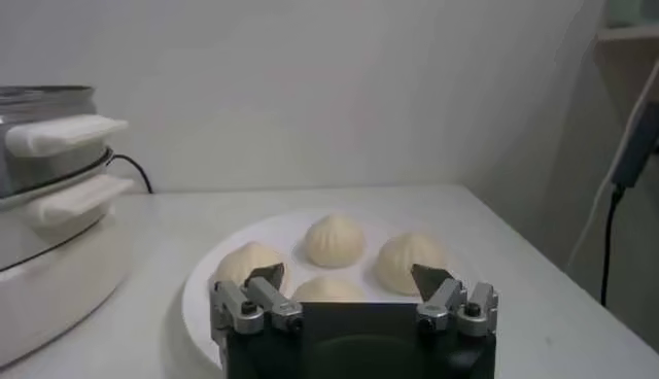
Prompt: Which is the closer of the two, the surface at (538, 275) or the surface at (285, 93)?
Response: surface at (538, 275)

Prompt: Answer this for the image: the surface at (320, 112) closer to the camera than the surface at (10, 156)?
Response: Nope

Prompt: I'm checking: the surface at (273, 62) further than 29 centimetres from the camera?
Response: Yep

Prompt: From the surface at (10, 156), how far is the surface at (538, 275) (cm)? A rough figure will do.
Response: 55

Prompt: depth of the surface at (619, 216)
Answer in cm. A rough figure will do.
Response: 64

Prompt: Give me the depth of the surface at (253, 108). Answer in cm. A rough figure will do.
Response: 59

